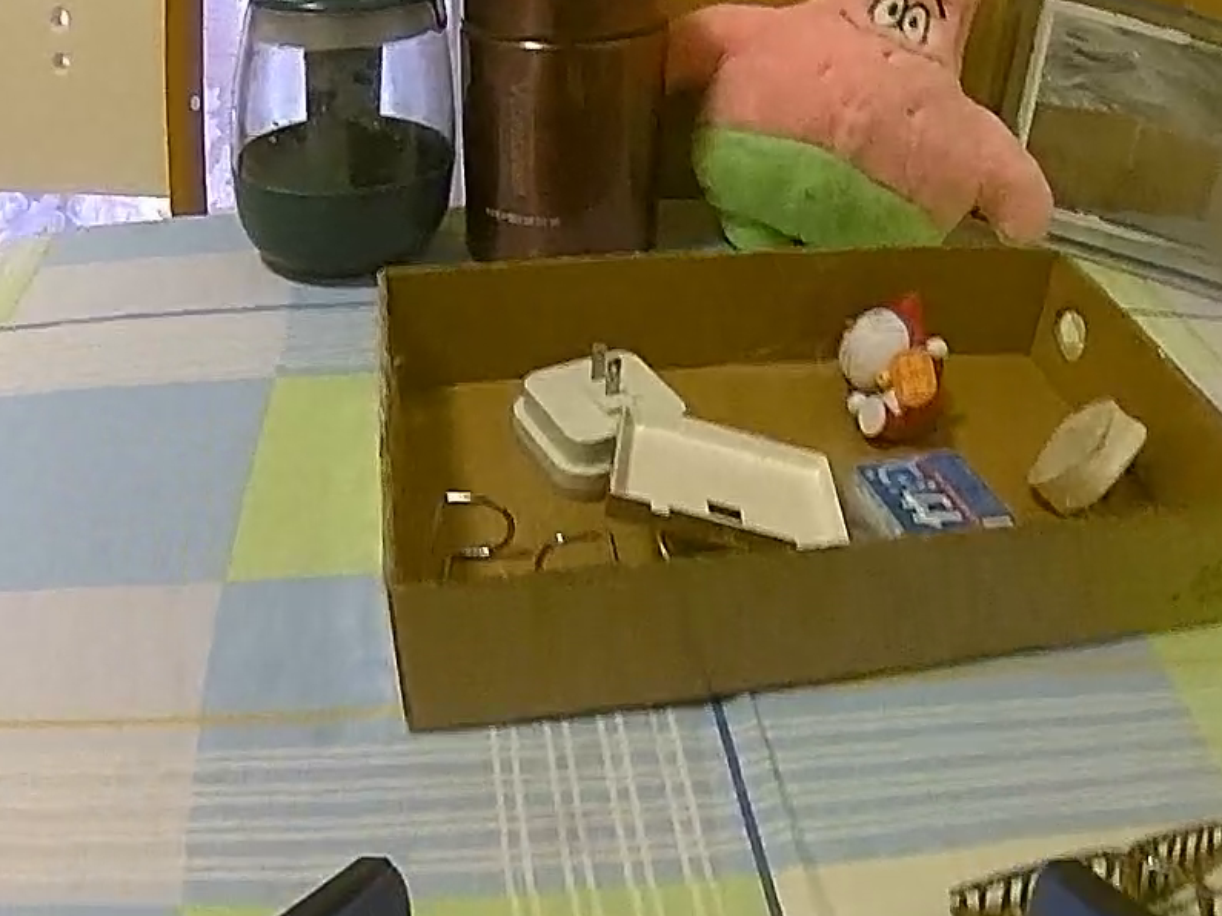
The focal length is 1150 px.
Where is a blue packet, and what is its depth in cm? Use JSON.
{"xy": [932, 494], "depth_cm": 43.2}
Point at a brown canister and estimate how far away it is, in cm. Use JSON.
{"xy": [566, 83], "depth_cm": 54.0}
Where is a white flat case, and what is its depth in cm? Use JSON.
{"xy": [732, 486], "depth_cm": 42.4}
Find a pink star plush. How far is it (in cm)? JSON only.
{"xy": [870, 83], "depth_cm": 55.6}
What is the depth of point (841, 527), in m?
0.414
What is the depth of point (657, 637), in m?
0.361
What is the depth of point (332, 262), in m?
0.572
